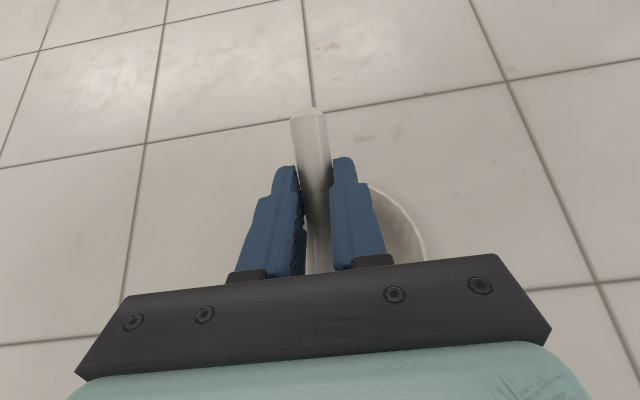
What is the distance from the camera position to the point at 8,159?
0.341m

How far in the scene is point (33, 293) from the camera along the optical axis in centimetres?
27.2

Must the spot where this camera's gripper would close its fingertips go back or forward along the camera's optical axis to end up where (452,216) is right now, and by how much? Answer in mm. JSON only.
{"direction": "forward", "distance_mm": 89}

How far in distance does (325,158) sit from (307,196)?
2.2 centimetres

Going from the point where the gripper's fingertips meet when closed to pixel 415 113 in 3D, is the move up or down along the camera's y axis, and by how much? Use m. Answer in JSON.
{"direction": "up", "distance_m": 0.080}

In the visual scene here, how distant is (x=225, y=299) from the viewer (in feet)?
0.217

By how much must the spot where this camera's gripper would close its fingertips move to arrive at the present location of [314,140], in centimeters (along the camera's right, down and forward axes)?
(-0.2, -2.1, -1.5)

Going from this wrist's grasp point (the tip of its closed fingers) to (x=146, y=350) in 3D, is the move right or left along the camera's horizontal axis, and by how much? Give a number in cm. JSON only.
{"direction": "left", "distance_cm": 3.6}

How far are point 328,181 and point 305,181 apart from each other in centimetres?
1.2

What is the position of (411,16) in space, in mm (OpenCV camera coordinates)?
(111, -222, 332)

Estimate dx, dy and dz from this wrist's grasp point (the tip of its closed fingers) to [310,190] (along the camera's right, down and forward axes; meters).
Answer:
(-0.004, 0.004, -0.012)

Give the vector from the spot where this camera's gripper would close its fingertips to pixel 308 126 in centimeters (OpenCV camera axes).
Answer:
(-0.5, -2.8, -1.7)

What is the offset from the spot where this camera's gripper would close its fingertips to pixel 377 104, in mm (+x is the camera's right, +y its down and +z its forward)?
(63, -93, 141)

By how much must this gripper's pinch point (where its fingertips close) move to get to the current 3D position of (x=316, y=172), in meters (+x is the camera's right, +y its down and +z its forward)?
(-0.001, -0.005, -0.014)

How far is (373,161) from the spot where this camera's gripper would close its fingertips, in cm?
13.3

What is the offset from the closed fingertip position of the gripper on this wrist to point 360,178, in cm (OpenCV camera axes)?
(4.0, -1.2, 11.3)

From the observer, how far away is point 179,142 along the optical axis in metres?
0.313

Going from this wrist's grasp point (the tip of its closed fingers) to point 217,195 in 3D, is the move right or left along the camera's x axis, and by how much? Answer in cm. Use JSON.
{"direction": "left", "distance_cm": 10.4}

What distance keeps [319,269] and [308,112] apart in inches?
3.15

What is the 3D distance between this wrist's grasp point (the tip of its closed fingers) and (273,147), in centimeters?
15.5
